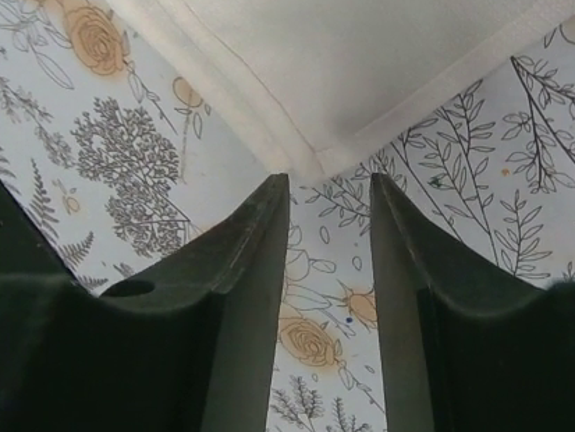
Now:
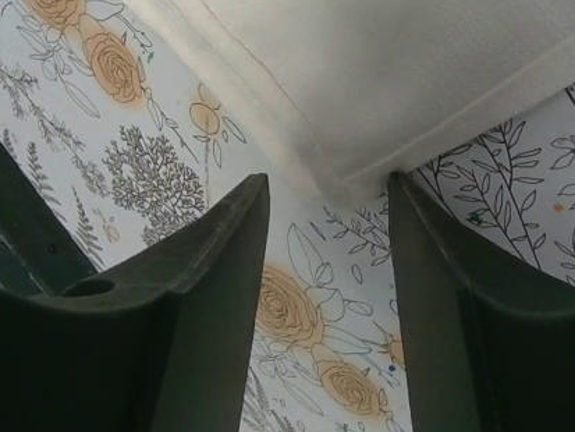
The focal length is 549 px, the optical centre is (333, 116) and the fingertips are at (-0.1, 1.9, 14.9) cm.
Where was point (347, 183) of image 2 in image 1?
[320, 157]
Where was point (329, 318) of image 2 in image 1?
[293, 277]
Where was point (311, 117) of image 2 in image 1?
[285, 102]
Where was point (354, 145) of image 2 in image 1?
[326, 125]
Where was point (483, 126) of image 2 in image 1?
[438, 101]
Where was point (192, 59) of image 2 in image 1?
[171, 51]
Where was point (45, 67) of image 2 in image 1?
[15, 38]
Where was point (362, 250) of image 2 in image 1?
[331, 212]
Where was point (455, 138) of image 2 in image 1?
[417, 114]
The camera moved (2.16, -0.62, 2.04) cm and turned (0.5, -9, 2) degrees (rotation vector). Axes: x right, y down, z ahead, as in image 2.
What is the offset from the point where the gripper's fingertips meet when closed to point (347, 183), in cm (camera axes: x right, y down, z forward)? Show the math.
Same point in image 1: (320, 157)
Lens distortion: small
Without the rotation = (320, 157) rotated by (-0.5, 9, -2) degrees = (408, 161)
Parallax in x = 408 - 347 = 61 px
Pixels from centre = 408 - 333 = 75 px
Depth = (focal length * move right - pixels from centre * move ahead) / parallax = (549 * 2.16 - 75 * 2.04) / 61 = (1185.84 - 153) / 61 = 1032.84 / 61 = 16.9 cm
Right of the camera = (x - centre x) * depth / focal length = (347 - 333) * 16.9 / 549 = 0.4 cm
Down from the camera = (y - centre y) * depth / focal length = (183 - 116) * 16.9 / 549 = 2.1 cm
From the fingertips = (right, down, depth) - fingertips = (0.4, 2.1, 16.9) - (-0.1, 1.9, 14.9) = (0.5, 0.2, 2.0) cm
Would the fingertips close on that exact spot? maybe
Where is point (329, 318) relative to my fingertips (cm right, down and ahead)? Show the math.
Same point in image 1: (293, 277)
Lens distortion: small
Without the rotation = (293, 277) rotated by (-0.5, 9, -2) degrees = (385, 282)
Parallax in x = 385 - 329 = 56 px
Pixels from centre = 385 - 333 = 52 px
Depth = (focal length * move right - pixels from centre * move ahead) / parallax = (549 * 2.16 - 52 * 2.04) / 56 = (1185.84 - 106.08) / 56 = 1079.76 / 56 = 19.3 cm
Right of the camera = (x - centre x) * depth / focal length = (329 - 333) * 19.3 / 549 = -0.1 cm
Down from the camera = (y - centre y) * depth / focal length = (318 - 116) * 19.3 / 549 = 7.1 cm
From the fingertips = (right, down, depth) - fingertips = (-0.1, 7.1, 19.3) - (-0.1, 1.9, 14.9) = (0.0, 5.2, 4.4) cm
Would the fingertips close on that exact spot? no
